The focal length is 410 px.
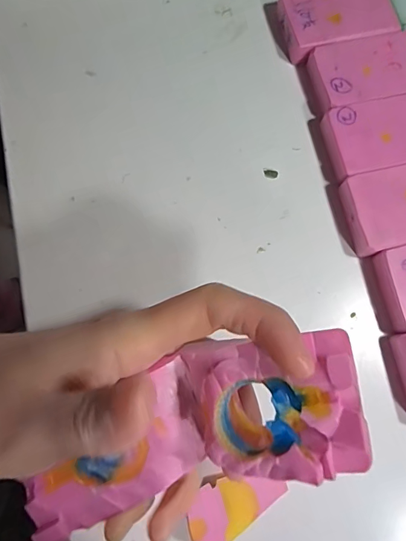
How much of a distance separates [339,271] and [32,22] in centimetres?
25.3

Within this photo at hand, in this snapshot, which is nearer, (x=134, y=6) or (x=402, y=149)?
(x=402, y=149)

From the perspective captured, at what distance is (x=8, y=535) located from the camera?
0.934 ft

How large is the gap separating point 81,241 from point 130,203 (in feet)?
0.11

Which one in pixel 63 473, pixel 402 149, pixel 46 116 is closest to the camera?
pixel 63 473

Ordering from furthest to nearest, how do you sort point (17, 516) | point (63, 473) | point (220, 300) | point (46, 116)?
point (17, 516) > point (46, 116) > point (63, 473) > point (220, 300)

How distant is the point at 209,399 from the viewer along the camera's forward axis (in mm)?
153

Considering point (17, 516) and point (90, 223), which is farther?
point (17, 516)

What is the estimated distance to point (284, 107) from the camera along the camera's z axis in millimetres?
250

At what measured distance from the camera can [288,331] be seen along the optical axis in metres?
0.13

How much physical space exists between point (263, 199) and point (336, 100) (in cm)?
7.3

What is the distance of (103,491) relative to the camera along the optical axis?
16.8 centimetres

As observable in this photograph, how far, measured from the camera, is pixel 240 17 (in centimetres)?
26.1

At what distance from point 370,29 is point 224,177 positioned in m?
0.13

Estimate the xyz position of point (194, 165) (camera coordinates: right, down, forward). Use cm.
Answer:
(-0.5, -6.4, 24.4)

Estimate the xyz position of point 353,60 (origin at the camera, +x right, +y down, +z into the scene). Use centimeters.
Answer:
(9.2, -12.9, 23.3)

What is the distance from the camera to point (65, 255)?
22.8cm

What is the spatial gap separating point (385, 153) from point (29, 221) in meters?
0.20

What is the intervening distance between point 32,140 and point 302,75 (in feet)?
0.57

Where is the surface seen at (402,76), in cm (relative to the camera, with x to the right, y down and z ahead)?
(12.2, -11.9, 23.2)

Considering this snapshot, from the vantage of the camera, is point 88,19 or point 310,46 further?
point 88,19

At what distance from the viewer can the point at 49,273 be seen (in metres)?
0.22

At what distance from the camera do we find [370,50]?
0.23 meters
